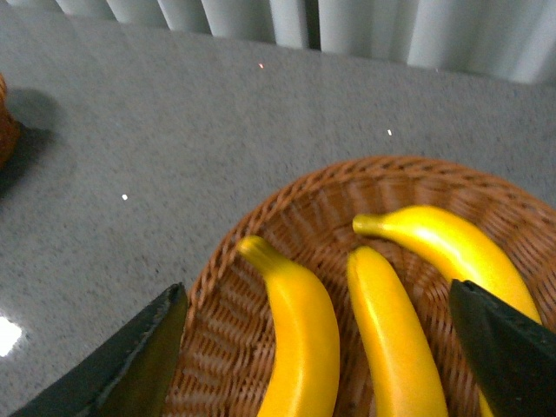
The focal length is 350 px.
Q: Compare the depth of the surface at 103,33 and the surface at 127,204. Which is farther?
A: The surface at 103,33 sits farther back.
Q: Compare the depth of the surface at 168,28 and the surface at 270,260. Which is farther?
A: The surface at 168,28 sits farther back.
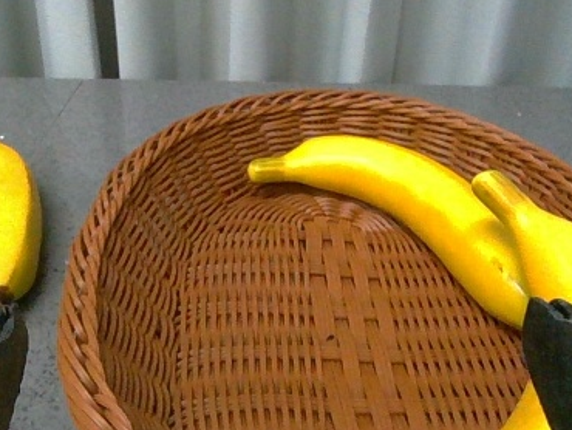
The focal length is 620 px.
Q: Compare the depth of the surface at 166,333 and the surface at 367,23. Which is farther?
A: The surface at 367,23 sits farther back.
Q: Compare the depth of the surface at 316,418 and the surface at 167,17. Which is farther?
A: The surface at 167,17 sits farther back.
